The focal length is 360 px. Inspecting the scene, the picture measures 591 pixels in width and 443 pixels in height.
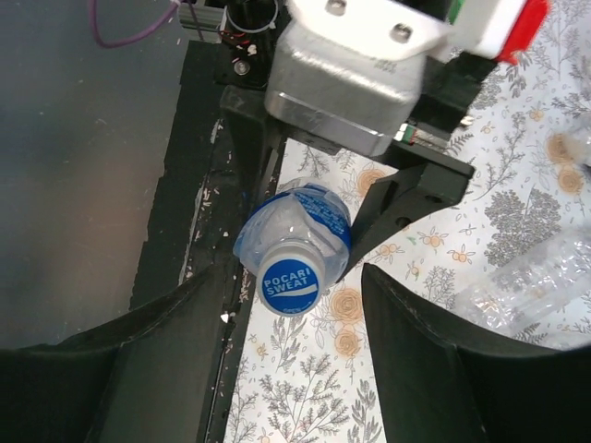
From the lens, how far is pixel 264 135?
17.0 cm

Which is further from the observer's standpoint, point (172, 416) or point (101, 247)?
point (101, 247)

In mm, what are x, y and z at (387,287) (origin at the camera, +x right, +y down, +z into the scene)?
(28, 19, 112)

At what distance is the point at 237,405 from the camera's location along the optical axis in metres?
0.40

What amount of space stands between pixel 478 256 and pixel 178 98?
1.365ft

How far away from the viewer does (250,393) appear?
40.3cm

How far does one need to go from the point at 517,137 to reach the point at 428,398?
470mm

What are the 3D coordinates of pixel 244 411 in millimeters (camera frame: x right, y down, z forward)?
(-57, 206, 400)

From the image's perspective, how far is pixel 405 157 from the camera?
16.7 centimetres

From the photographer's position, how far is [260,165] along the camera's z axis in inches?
7.74

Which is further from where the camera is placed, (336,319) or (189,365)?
(336,319)

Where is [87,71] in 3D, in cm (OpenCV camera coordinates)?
(-27.2, -20.1, 46.8)

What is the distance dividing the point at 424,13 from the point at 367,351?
0.37m

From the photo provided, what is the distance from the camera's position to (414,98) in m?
0.10

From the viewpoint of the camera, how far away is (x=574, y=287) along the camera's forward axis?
0.41m

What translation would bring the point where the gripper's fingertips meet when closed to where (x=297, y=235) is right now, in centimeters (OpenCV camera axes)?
(0.2, -1.4, 4.3)

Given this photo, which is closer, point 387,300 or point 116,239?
point 387,300

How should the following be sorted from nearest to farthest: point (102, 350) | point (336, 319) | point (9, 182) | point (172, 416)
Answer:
point (102, 350)
point (172, 416)
point (336, 319)
point (9, 182)

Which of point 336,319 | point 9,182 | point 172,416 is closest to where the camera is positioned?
point 172,416

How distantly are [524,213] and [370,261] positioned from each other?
19.5cm

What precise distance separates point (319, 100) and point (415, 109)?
2.8 centimetres

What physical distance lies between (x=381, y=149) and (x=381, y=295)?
0.148 feet

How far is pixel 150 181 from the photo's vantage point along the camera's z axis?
0.44m

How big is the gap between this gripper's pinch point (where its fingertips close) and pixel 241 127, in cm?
7.2

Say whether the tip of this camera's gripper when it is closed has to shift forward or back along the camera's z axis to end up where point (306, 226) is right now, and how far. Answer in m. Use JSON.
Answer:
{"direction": "forward", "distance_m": 0.050}

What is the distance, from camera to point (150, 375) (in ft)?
0.24

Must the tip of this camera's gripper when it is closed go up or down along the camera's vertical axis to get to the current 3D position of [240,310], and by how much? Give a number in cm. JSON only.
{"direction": "down", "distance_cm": 8.0}
